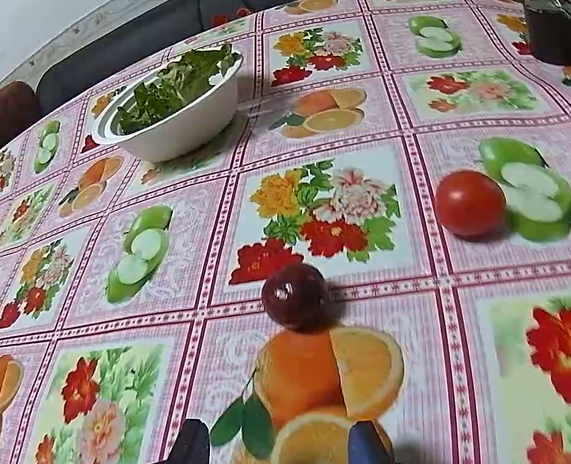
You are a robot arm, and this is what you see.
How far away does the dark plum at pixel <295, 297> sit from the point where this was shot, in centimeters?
16.6 centimeters

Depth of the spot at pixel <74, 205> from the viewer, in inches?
14.4 inches

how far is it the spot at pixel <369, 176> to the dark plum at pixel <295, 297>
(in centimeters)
10.4 centimeters

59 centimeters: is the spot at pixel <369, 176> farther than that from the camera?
no

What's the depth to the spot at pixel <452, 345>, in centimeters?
14.5 centimeters

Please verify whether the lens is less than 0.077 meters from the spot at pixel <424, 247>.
no

